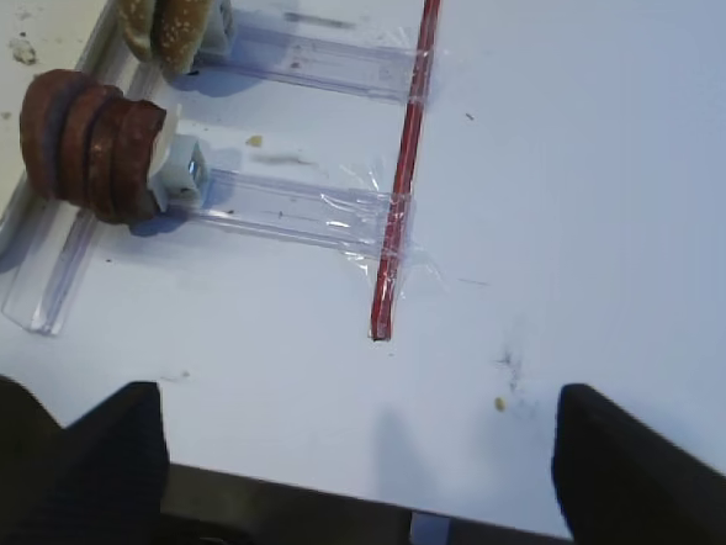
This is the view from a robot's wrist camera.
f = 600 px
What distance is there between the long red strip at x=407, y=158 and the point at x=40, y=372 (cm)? 22.7
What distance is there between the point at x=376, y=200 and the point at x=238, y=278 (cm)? 9.0
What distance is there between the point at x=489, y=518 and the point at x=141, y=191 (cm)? 22.6
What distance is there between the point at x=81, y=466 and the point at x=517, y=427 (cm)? 24.6
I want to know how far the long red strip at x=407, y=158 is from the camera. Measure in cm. 35.9
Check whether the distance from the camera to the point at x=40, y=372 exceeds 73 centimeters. No
